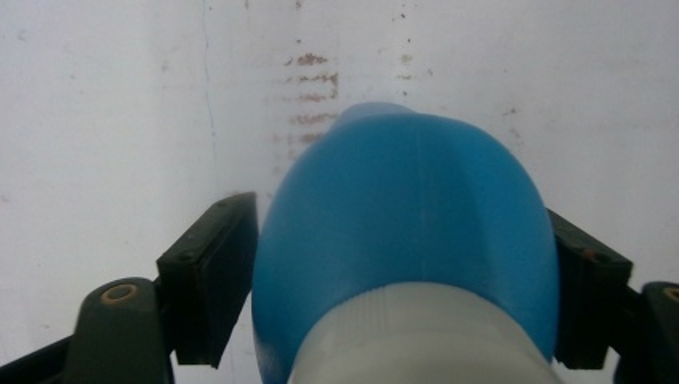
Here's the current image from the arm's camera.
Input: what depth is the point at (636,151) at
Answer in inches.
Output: 7.8 inches
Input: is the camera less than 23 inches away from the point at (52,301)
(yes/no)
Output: yes
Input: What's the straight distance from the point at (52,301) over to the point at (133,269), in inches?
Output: 2.7 inches
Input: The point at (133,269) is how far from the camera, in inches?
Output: 9.3 inches
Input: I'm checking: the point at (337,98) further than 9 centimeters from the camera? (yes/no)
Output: yes
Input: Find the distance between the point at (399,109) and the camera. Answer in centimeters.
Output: 19.9 centimeters
